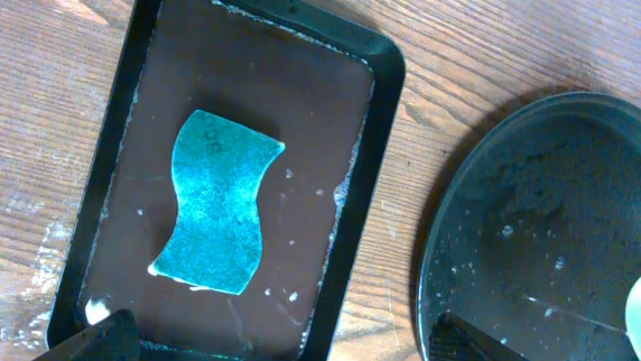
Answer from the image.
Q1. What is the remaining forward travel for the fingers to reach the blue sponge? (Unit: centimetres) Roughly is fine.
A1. 16

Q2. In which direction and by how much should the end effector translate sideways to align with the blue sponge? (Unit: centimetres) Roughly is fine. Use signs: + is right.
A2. -5

